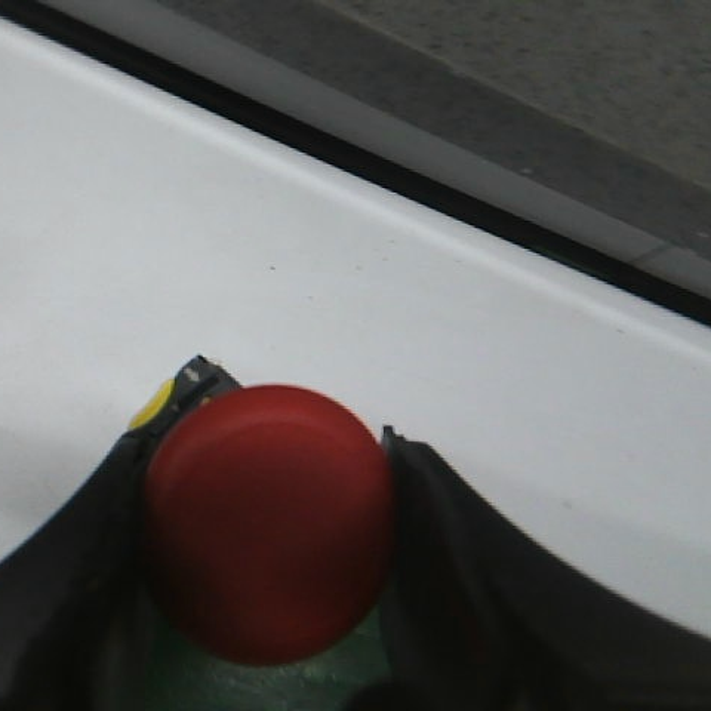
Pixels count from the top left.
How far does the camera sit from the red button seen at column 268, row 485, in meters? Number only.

0.105

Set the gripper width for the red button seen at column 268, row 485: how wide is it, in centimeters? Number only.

3.6

